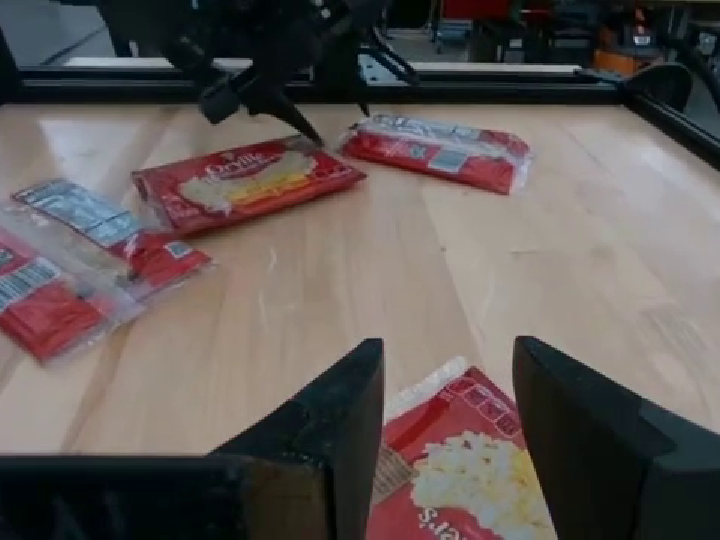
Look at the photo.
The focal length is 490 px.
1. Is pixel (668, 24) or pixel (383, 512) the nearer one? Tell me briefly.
Pixel (383, 512) is closer.
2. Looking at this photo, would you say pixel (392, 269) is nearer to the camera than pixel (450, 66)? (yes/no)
Yes.
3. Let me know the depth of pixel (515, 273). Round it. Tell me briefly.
The camera is 0.31 m from pixel (515, 273).
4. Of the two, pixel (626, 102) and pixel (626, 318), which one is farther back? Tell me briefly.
Pixel (626, 102) lies farther out.
